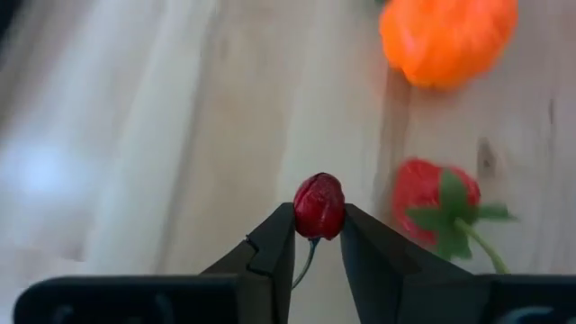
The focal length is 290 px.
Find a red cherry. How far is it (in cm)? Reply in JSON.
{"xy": [319, 198], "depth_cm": 9.5}
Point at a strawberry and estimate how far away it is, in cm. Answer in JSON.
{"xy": [438, 210], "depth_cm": 10.2}
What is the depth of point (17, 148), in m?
0.160
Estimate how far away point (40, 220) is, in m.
0.148
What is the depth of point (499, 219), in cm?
12.3
